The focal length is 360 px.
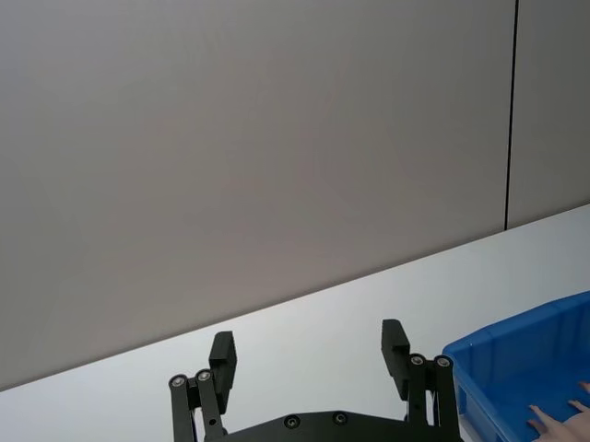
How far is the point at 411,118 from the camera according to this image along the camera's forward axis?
0.473 metres

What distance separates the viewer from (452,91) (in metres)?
0.469

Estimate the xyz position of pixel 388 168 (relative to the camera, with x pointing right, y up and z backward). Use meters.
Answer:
(0.126, 0.065, -0.497)

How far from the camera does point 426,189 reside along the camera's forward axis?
1.722ft

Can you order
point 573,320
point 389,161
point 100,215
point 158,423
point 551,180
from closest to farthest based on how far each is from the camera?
point 573,320, point 158,423, point 100,215, point 389,161, point 551,180

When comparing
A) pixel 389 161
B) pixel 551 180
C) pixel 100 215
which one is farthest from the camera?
pixel 551 180

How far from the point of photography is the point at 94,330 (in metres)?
0.501

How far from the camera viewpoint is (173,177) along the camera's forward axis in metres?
0.438

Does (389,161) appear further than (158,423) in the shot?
Yes

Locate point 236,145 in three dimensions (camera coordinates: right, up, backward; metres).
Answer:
(-0.073, 0.085, -0.438)

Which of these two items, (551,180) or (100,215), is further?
(551,180)

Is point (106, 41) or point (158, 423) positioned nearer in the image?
point (106, 41)

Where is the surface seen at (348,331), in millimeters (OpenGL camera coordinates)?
(66, -150, -468)

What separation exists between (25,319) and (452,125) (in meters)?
0.623

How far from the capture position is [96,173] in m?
0.417

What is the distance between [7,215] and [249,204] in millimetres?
278

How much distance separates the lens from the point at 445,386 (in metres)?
0.142

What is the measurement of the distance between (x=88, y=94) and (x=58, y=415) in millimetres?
388

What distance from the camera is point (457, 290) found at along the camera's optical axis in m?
0.490

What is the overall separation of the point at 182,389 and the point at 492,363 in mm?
320

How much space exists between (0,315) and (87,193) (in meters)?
0.208

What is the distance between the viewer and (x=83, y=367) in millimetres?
506

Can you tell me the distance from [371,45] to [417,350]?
36.2 cm
